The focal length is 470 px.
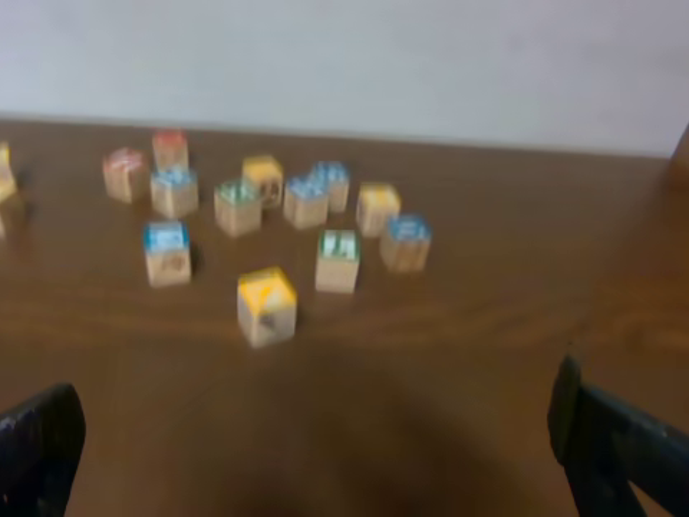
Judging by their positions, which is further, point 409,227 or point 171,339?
point 409,227

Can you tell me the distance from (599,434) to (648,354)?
0.31 meters

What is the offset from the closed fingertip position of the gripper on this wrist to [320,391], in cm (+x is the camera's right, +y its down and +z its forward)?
(-0.7, 4.4, 18.2)

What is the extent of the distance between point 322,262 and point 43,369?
18.9 cm

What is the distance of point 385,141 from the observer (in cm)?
59.7

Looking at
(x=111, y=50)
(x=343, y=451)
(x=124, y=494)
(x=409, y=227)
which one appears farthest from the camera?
(x=111, y=50)

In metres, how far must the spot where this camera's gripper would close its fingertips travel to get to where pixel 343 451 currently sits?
0.17

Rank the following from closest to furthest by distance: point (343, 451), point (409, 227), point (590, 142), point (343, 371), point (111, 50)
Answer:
point (343, 451) → point (343, 371) → point (409, 227) → point (111, 50) → point (590, 142)

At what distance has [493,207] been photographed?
49.0cm

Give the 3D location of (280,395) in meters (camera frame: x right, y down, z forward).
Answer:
(-0.038, 0.080, 0.271)

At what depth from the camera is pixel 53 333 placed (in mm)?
284

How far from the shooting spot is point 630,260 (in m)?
0.44

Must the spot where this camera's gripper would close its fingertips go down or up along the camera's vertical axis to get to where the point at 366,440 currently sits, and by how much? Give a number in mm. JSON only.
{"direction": "down", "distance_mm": 65}

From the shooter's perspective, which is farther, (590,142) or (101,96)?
(590,142)

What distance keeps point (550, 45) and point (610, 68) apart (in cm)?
8.8

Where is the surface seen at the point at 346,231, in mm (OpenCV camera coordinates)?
(1, -24, 416)

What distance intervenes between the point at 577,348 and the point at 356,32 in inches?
15.70

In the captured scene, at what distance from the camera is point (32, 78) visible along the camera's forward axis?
50.5 cm

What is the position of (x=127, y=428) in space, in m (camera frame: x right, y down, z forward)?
(-0.117, 0.091, 0.241)

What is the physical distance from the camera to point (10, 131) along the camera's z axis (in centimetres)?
50.3

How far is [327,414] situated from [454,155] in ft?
1.36

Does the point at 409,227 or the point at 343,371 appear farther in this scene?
the point at 409,227

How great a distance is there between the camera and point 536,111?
23.93 inches

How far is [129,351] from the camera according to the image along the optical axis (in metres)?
0.28

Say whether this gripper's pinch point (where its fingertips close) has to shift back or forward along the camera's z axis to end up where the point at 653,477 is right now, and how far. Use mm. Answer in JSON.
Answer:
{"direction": "back", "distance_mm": 22}

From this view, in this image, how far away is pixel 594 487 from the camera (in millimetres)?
88

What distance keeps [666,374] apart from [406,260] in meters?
0.19
